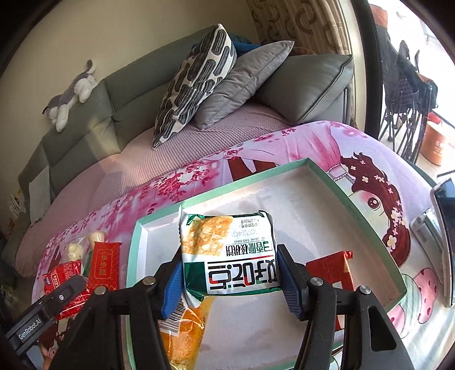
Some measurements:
Q: How wide must the gripper open to fit around the green-and-white biscuit pack?
A. 5.7 cm B. 3.2 cm
A: A.
Q: I'd like to know which is nearer the camera: the green-rimmed tray or the red packet near (330, 267).
A. the green-rimmed tray B. the red packet
A: B.
Q: distance from camera to the green-and-white biscuit pack?
A. 9.9 cm B. 4.9 cm C. 2.4 cm D. 1.2 cm
A: A.
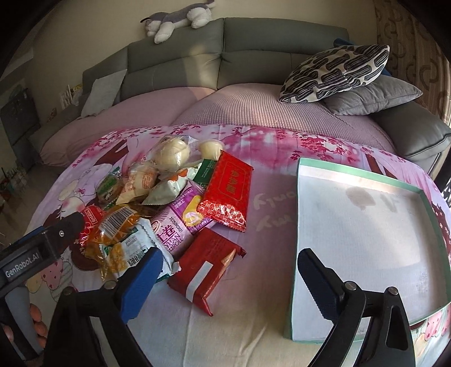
Q: How wide must the gripper open to fit around the bright red flat packet near (228, 189)?
A. 1.2 cm B. 5.3 cm C. 2.6 cm D. 0.6 cm
A: B.
Q: I'd like to know which is nearer the camera: the bright red flat packet near (228, 189) or the purple roll packet near (180, 222).
A. the purple roll packet B. the bright red flat packet
A: A.
Q: distance from camera to the cartoon-print cloth?
A. 20.4 cm B. 9.7 cm
A: A.
